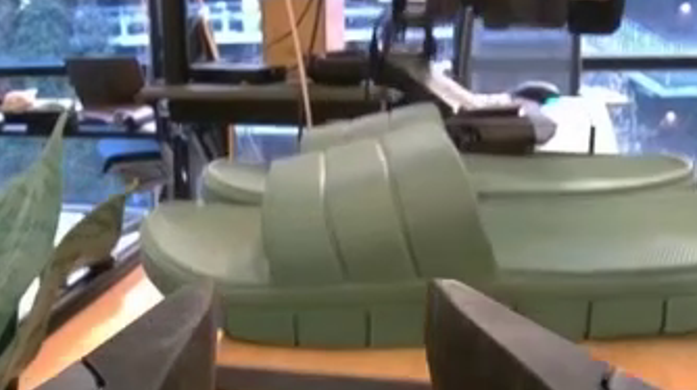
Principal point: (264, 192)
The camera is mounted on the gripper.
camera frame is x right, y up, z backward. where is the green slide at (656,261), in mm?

(137, -24, -235)

